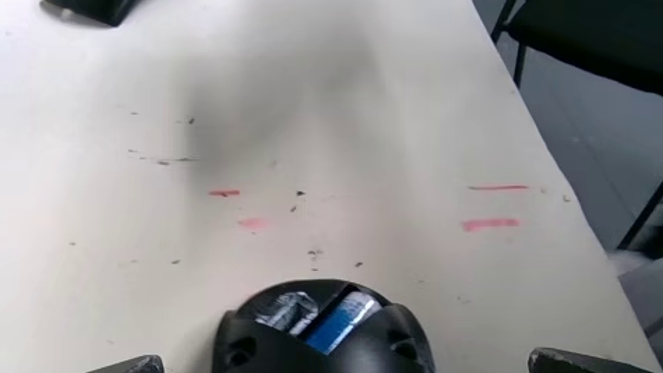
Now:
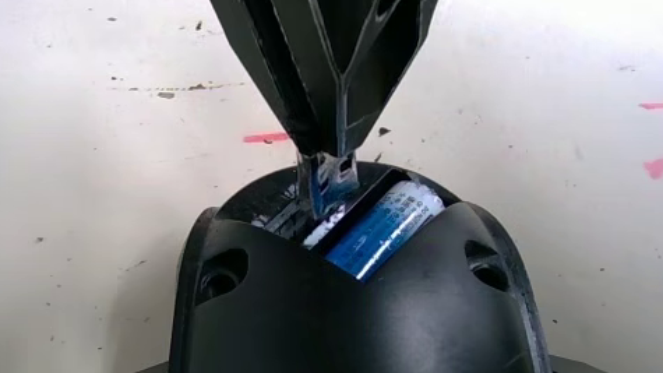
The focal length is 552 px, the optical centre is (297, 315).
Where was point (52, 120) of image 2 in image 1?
[87, 174]
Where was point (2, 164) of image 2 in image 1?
[53, 198]
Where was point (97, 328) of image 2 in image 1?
[104, 295]
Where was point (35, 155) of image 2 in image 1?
[75, 194]
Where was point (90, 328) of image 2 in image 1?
[100, 295]
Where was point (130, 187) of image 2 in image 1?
[134, 217]
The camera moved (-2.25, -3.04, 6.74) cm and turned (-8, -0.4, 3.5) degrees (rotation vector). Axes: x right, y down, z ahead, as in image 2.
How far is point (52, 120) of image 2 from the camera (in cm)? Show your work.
Same point in image 1: (87, 174)
Lens distortion: small
With the camera's turn undone = (87, 174) rotated by (8, 0.4, -3.5) degrees = (71, 103)
Shift in x = 71 - 52 = 19 px
Pixels from centre = 71 - 297 = -226 px
Depth = (focal length * move right - pixels from centre * move ahead) / shift = (552 * (-2.25) - (-226) * 6.74) / 19 = (-1242 - (-1523.24)) / 19 = 281.24 / 19 = 14.8 cm
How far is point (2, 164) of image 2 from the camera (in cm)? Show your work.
Same point in image 1: (53, 198)
Lens distortion: small
With the camera's turn undone = (53, 198) rotated by (8, 0.4, -3.5) degrees = (39, 131)
Shift in x = 39 - 2 = 37 px
Pixels from centre = 39 - 297 = -258 px
Depth = (focal length * move right - pixels from centre * move ahead) / shift = (552 * (-2.25) - (-258) * 6.74) / 37 = (-1242 - (-1738.92)) / 37 = 496.92 / 37 = 13.4 cm
